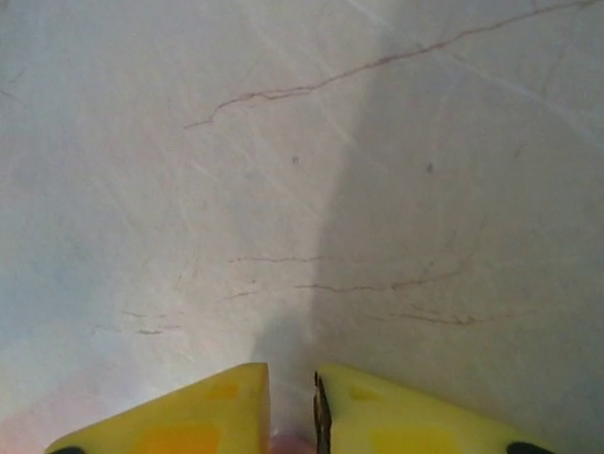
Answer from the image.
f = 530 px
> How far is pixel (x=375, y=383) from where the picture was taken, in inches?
Along the camera's viewing axis, pixel (x=375, y=383) is 3.3 in out.
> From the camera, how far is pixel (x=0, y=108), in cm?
In this image, the depth of pixel (x=0, y=108) is roughly 12.6 cm.
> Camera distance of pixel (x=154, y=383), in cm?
Along the camera's viewing axis, pixel (x=154, y=383) is 12.9 cm out.
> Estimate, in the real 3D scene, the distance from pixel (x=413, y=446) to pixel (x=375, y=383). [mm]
A straight line from pixel (x=413, y=446) to pixel (x=375, y=383) would be 14 mm long.
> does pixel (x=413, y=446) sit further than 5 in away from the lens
no
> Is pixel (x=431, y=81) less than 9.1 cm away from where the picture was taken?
yes
